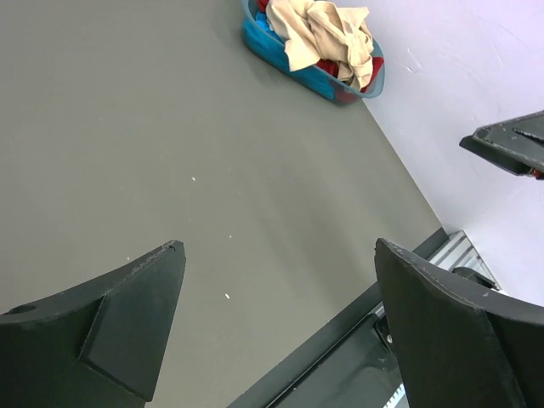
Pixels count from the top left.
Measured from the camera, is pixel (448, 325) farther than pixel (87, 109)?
no
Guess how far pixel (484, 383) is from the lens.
around 69 millimeters
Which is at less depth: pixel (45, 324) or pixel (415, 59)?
pixel (45, 324)
